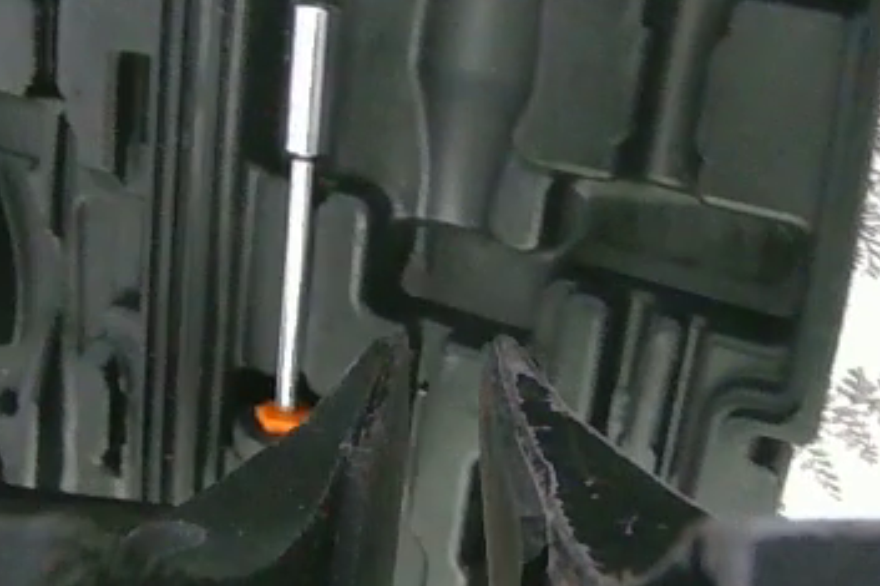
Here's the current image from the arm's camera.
Operator: Is the case at (614, 26) positioned on the right or on the left of the screwdriver at (315, 33), as seen in the image?
Robot: right
Operator: Looking at this image, if the gripper moves 2 inches forward, will the fingertips travel beyond the screwdriver at (315, 33)?
Robot: No.
Operator: Moving forward 5 inches, would the gripper's fingertips stop short of the case at (614, 26)?
Robot: No.
